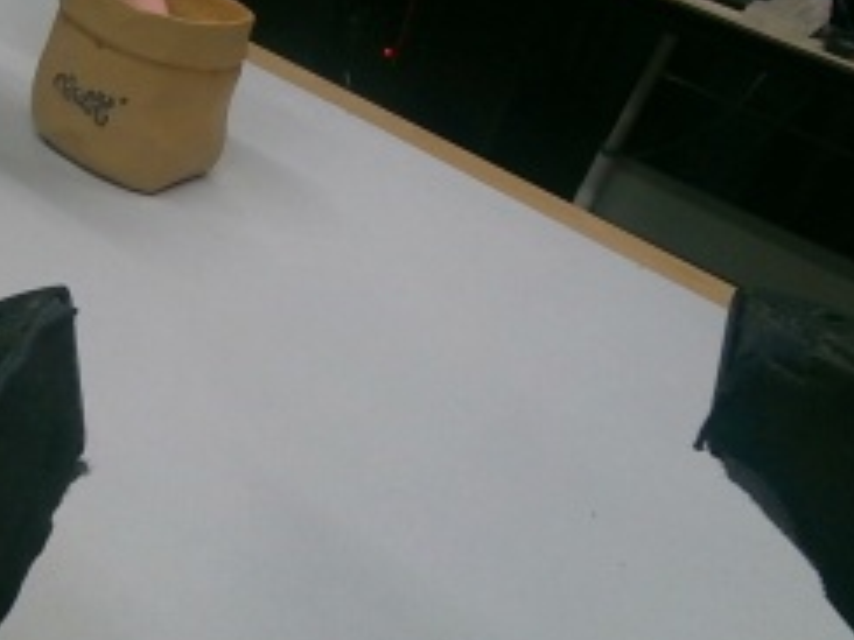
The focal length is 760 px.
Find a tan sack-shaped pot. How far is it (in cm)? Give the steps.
Position in the image: (138, 71)
Opposite edges: (48, 46), (228, 104)
Apparent size = sqrt((228 - 48)^2 + (104 - 46)^2) = 189 px
Real size: about 7.6 cm
Depth = focal length * real size / apparent size = 760 * 7.6 / 189 = 30.6 cm
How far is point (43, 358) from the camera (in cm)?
8.2
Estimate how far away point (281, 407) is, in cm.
23.8
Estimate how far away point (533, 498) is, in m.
0.24
